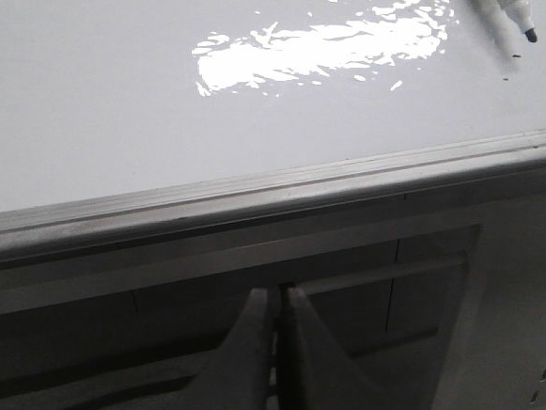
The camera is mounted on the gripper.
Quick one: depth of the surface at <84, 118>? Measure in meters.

0.235 meters from the camera.

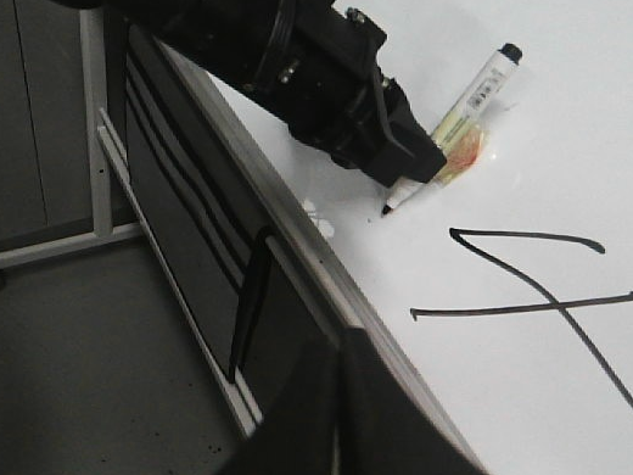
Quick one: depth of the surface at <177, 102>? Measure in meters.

0.676 meters from the camera.

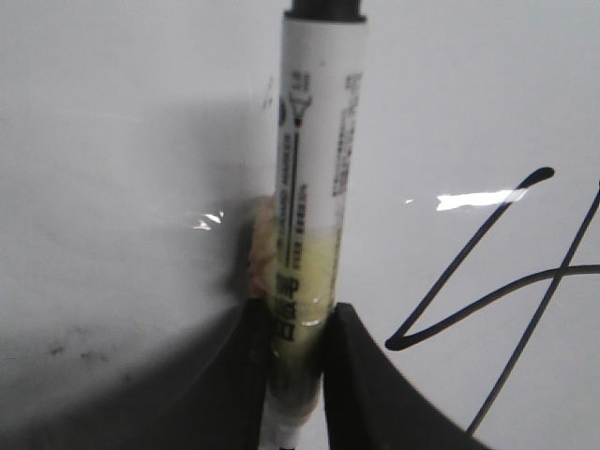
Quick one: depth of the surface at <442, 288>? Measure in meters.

0.155 meters from the camera.

